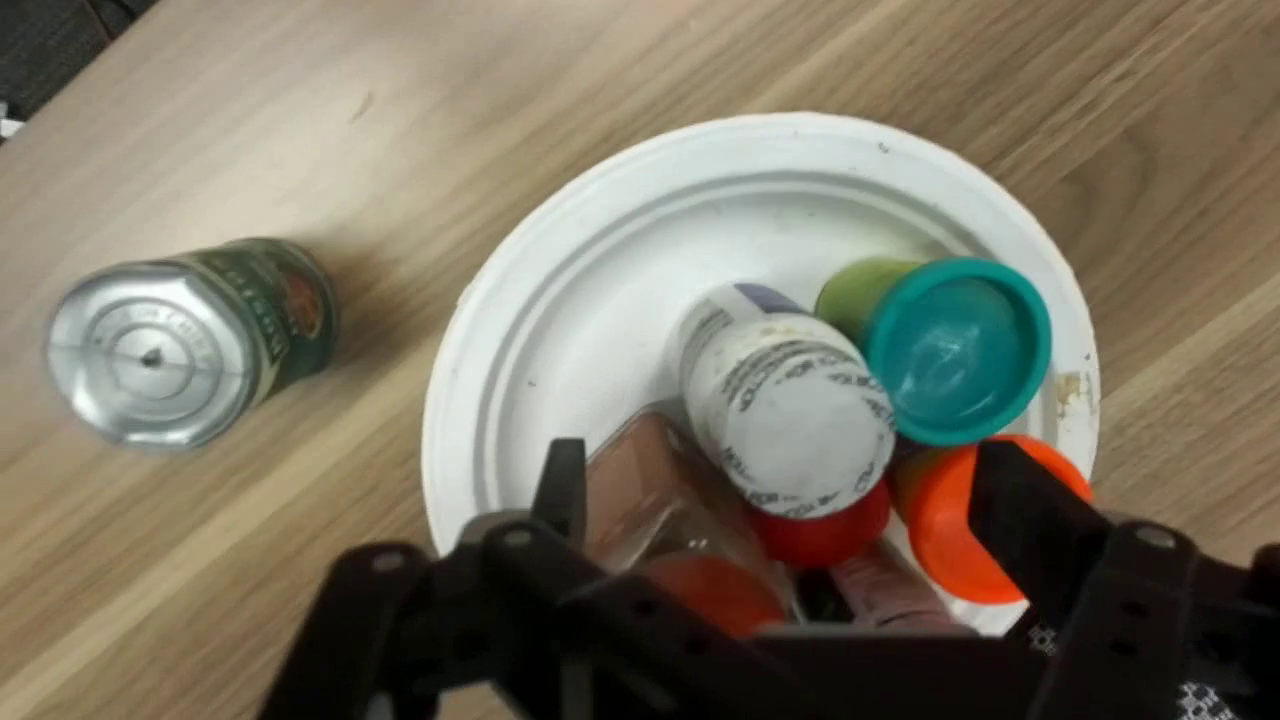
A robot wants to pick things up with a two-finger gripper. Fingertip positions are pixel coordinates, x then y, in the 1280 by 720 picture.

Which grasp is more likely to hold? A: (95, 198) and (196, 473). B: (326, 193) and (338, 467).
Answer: A

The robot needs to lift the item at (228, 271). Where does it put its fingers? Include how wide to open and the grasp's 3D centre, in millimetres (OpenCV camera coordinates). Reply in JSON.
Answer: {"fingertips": [[142, 215], [278, 441]], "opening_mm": 67, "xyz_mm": [-114, -8, 194]}

